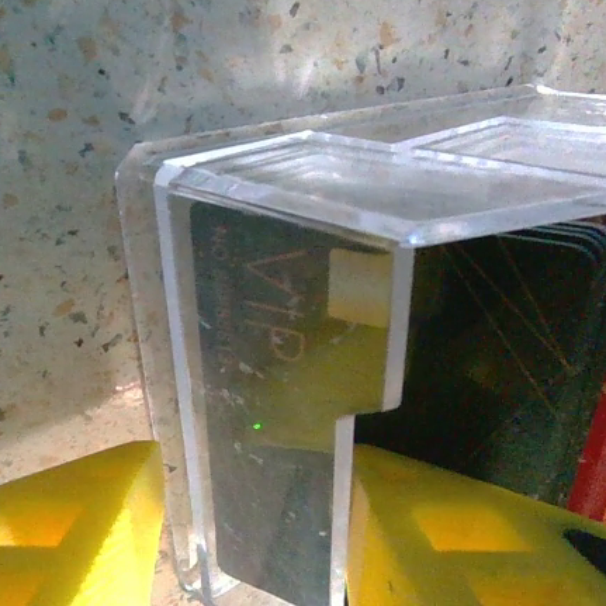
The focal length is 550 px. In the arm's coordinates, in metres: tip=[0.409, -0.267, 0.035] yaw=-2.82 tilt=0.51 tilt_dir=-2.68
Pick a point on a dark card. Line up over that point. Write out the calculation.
Dark card: pixel (269, 353)
Where the gripper would land: (234, 450)
Error right in the picture ≈ 0.005 m
Error up in the picture ≈ 0.021 m
Picture right, in the arm's axes = (cos(yaw), sin(yaw)) = (cos(-2.82), sin(-2.82)) = (-0.949, -0.316)
Picture up, in the arm's axes = (-sin(yaw), cos(yaw)) = (0.316, -0.949)
Move = error right × picture right + error up × picture up = 0.005 × (-0.949, -0.316) + 0.021 × (0.316, -0.949) = (0.002, -0.022) m
Goal = tip + move = (0.409, -0.267) + (0.002, -0.022) = (0.411, -0.289) m
Length of the move = √(0.002² + (-0.022)²) = 0.022 m
Lined up before moving (within 0.02 m)? 0.022 ≥ 0.02, so no
